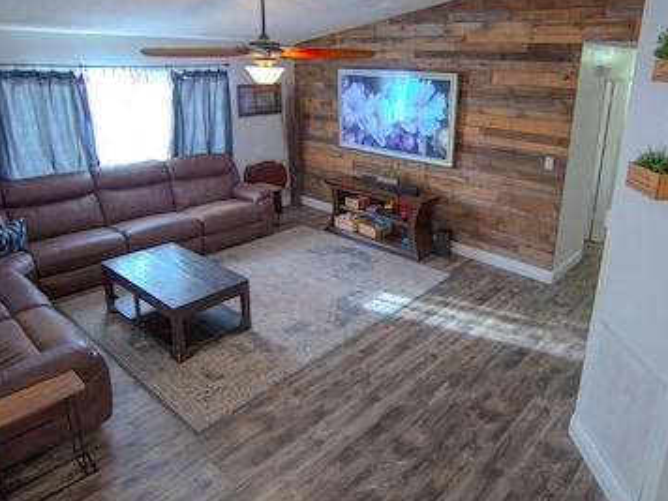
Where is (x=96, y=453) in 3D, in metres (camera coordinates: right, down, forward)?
(-1.32, 1.14, 3.07)

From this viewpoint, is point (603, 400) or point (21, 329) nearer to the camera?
point (603, 400)

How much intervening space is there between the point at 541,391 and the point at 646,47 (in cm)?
221

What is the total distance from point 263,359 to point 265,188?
3.04 metres

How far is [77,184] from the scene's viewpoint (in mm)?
5554

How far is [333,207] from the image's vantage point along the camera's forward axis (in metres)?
6.54

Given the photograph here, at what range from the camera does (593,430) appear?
2862 mm

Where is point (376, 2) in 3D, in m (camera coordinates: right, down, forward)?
(0.41, -2.31, 4.97)

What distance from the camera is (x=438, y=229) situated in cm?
572

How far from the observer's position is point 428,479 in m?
2.81

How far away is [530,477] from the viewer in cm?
280

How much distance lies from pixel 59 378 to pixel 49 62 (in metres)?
3.75

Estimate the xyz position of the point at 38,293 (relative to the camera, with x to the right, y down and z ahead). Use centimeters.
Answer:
(-220, 33, 416)

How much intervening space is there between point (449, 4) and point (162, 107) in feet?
11.0

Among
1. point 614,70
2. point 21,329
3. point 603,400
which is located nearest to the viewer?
point 603,400

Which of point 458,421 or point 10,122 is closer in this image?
point 458,421

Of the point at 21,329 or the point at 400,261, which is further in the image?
the point at 400,261

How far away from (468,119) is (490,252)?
1.40 m

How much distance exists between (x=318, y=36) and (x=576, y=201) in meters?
3.55

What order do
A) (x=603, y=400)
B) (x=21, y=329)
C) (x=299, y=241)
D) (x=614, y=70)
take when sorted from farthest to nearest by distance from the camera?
(x=299, y=241) → (x=614, y=70) → (x=21, y=329) → (x=603, y=400)

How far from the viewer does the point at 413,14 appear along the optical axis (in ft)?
18.0

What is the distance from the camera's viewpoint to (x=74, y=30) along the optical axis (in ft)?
17.3

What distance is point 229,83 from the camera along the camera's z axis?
673 centimetres
